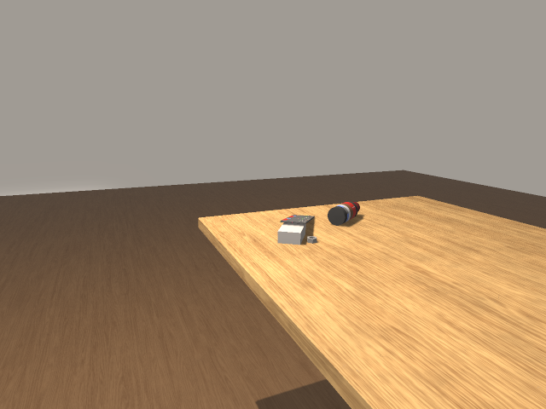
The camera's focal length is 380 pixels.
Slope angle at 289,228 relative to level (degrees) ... 2
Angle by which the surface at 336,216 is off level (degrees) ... 90
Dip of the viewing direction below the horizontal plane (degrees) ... 13
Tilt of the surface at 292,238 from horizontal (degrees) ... 90
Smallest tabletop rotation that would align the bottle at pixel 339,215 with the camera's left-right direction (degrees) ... 56
